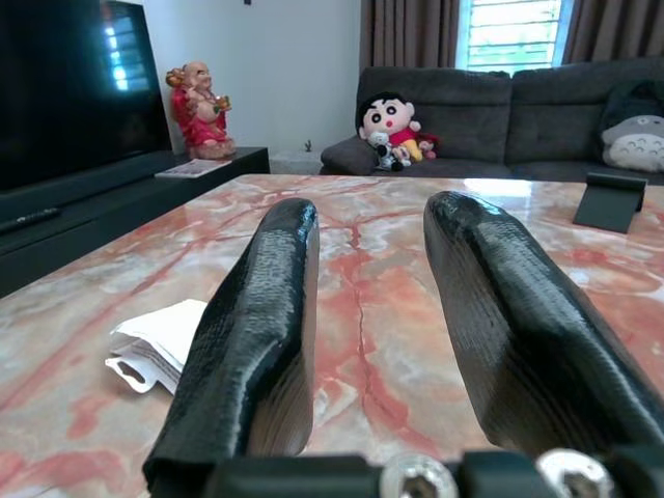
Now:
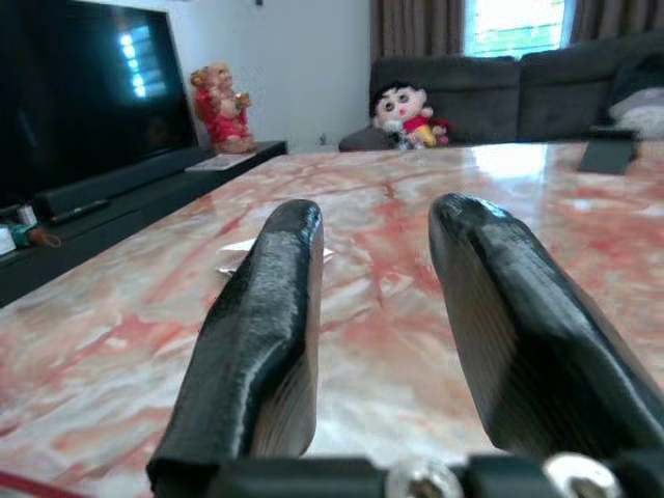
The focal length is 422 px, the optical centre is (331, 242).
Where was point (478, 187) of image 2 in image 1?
hidden
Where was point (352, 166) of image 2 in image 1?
[320, 195]
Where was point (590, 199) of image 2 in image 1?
[589, 267]
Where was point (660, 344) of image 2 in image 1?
out of view
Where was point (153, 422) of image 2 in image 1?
out of view
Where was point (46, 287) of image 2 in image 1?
out of view
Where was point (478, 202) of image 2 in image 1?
on the gripper
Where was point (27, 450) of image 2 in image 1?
out of view
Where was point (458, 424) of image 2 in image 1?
out of view
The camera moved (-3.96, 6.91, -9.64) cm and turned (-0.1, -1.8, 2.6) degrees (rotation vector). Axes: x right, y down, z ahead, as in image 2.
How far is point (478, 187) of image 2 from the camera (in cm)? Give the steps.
Same point in image 1: hidden, so can't triangulate
Estimated depth ≈ 64.3 cm
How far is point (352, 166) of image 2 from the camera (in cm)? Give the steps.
Same point in image 1: (320, 195)
Lens distortion: small
With the camera's turn undone = (320, 195) rotated by (0.1, 1.8, -2.6) degrees = (331, 195)
Shift in y = 195 - 166 = 29 px
Pixels from centre = 195 - 242 = -47 px
Depth = (focal length · move down - pixels from centre · move ahead) / shift = (422 · 6.91 - (-47) · (-9.64)) / 29 = (2916.02 - 453.08) / 29 = 2462.94 / 29 = 84.9 cm
